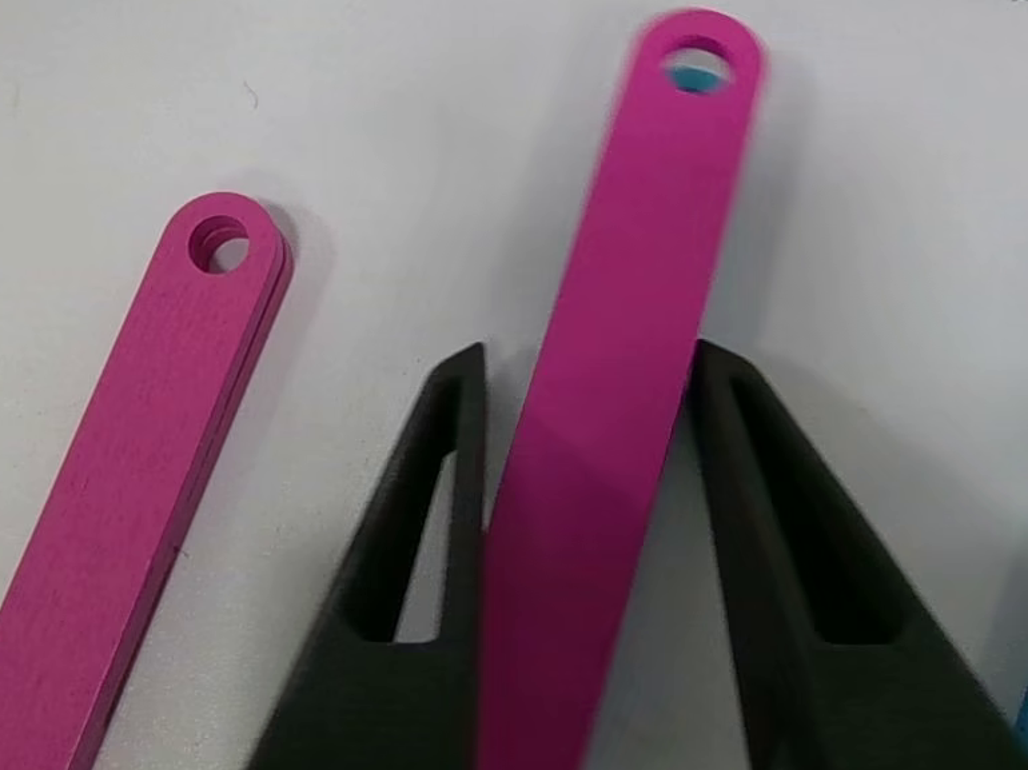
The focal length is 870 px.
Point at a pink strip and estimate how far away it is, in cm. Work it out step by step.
Pixel: (616, 368)
Endpoints: (529, 384), (675, 424)
Size in pixels = √((675 − 529)² + (424 − 384)²) = 151 px
Real size ≈ 1.9 cm
Distance = focal length × real size / size in pixels = 870 × 1.9 / 151 = 10.9 cm
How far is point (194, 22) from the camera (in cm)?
13.8
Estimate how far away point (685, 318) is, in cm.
11.2
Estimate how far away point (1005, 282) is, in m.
0.126
